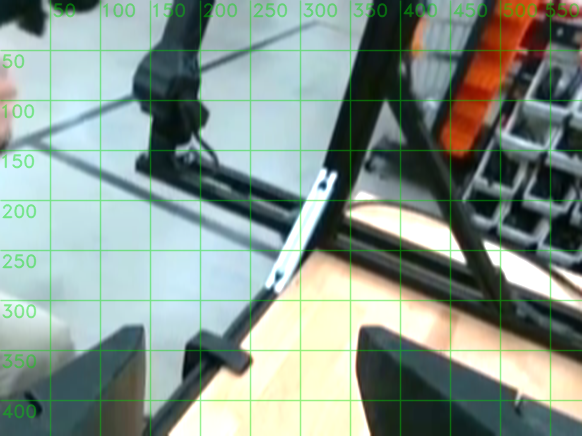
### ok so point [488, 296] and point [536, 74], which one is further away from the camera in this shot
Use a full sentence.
Of point [488, 296] and point [536, 74], the one sitting further away is point [536, 74].

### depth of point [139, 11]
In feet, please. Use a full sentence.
Point [139, 11] is at a depth of 14.5 feet.

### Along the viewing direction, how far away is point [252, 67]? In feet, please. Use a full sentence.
The range from the camera to point [252, 67] is 12.1 feet.

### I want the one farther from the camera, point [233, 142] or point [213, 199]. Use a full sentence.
Comparing point [213, 199] and point [233, 142], the more distant object is point [233, 142].

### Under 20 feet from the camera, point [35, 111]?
yes

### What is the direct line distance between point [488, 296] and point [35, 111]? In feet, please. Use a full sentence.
distance from point [488, 296] to point [35, 111] is roughly 8.5 feet

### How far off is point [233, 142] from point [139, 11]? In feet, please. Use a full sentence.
Between point [139, 11] and point [233, 142], the distance is 7.6 feet.

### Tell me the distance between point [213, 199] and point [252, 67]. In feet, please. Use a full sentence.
distance from point [213, 199] to point [252, 67] is roughly 10.2 feet

